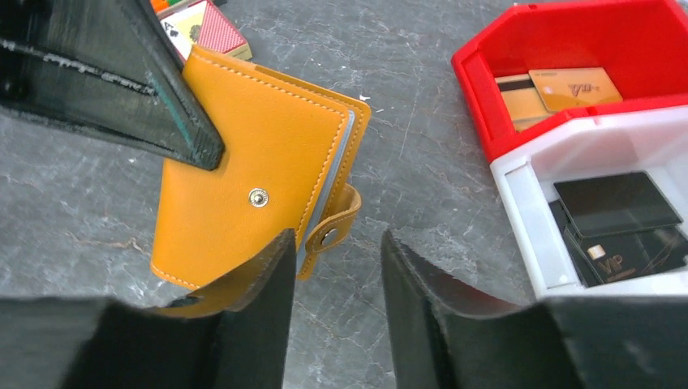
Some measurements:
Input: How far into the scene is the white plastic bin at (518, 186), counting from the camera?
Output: 26.6 centimeters
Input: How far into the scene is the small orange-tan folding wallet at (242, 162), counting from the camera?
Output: 15.2 centimeters
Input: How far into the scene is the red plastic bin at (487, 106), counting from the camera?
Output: 30.3 centimeters
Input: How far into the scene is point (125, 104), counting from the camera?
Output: 13.6 centimeters
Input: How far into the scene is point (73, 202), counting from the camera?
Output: 30.5 centimeters
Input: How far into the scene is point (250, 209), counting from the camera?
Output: 15.8 centimeters
